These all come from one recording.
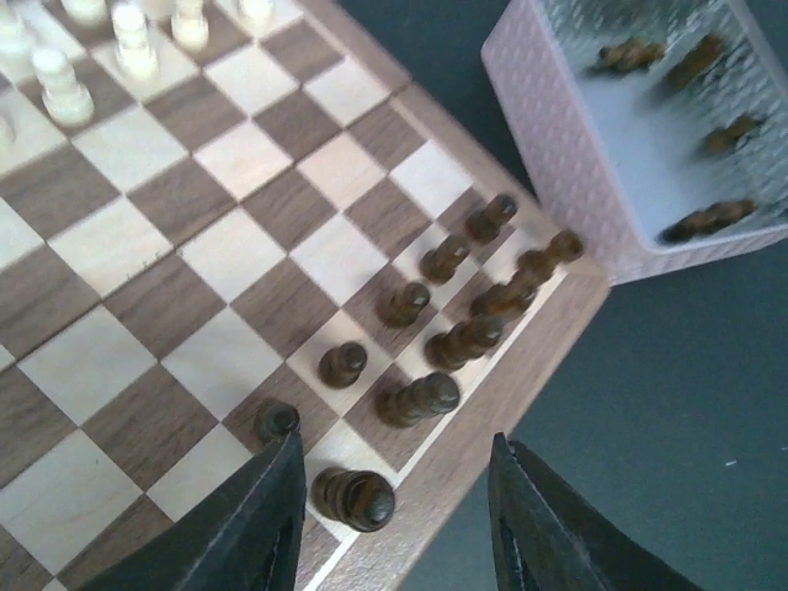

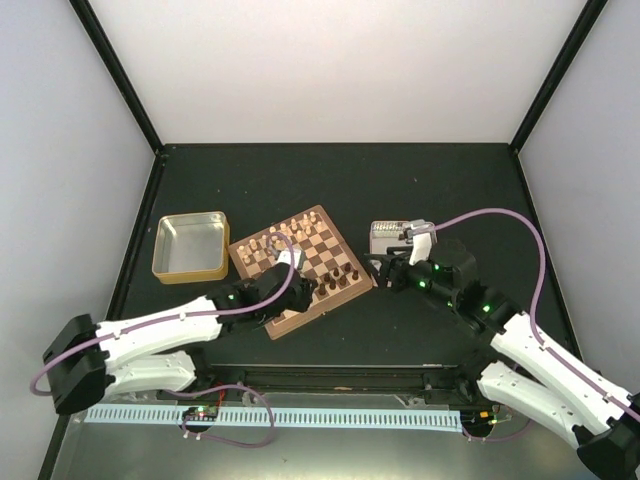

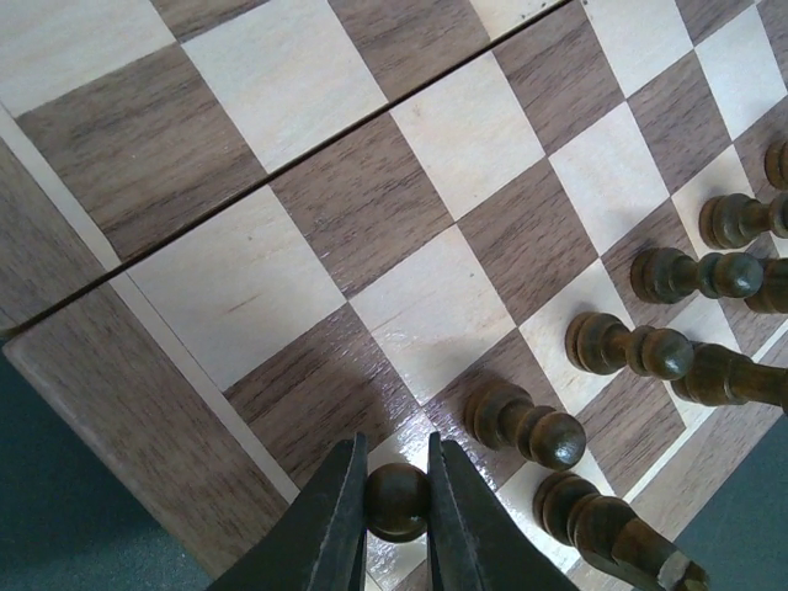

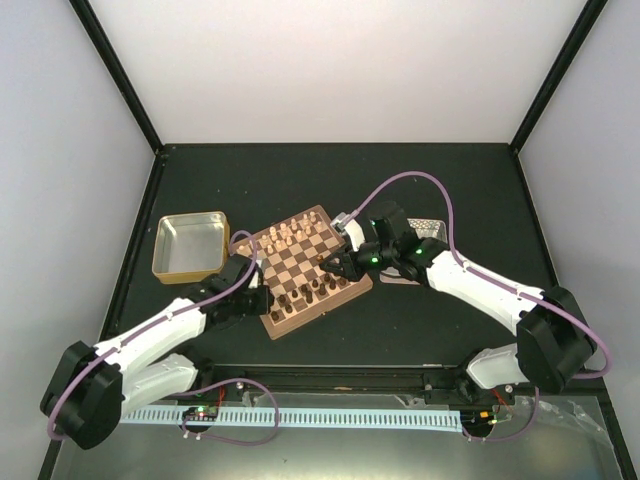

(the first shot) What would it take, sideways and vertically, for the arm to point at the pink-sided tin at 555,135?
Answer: Just 81 mm right and 39 mm up.
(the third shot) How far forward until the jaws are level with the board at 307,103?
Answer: Roughly 32 mm.
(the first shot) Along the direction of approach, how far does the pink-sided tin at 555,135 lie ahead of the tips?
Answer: Roughly 197 mm.
